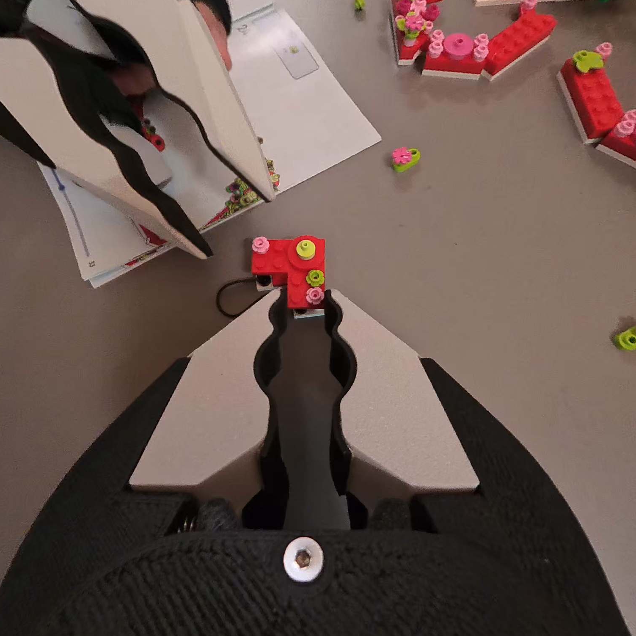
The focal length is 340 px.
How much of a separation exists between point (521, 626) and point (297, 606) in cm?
2.9

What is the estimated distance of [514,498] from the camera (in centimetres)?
6.3

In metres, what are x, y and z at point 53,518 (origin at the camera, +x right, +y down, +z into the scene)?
(-0.046, 0.035, 0.057)

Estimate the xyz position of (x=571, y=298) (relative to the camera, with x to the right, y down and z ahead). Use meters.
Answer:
(0.118, -0.010, 0.164)

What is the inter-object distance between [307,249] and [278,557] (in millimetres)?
115

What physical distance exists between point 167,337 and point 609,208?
0.747 ft

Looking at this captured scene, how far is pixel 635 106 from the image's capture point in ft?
0.64

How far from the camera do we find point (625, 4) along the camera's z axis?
215 mm

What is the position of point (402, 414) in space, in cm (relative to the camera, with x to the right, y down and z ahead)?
(1.9, 2.2, 7.9)

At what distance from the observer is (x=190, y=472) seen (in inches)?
2.56

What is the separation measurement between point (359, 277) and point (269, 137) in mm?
97

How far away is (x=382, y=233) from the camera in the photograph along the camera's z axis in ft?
0.57

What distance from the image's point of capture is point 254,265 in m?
0.15

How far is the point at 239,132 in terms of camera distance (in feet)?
0.40

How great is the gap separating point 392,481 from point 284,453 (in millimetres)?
89

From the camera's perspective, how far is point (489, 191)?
18.0 centimetres

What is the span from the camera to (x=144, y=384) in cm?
15.3
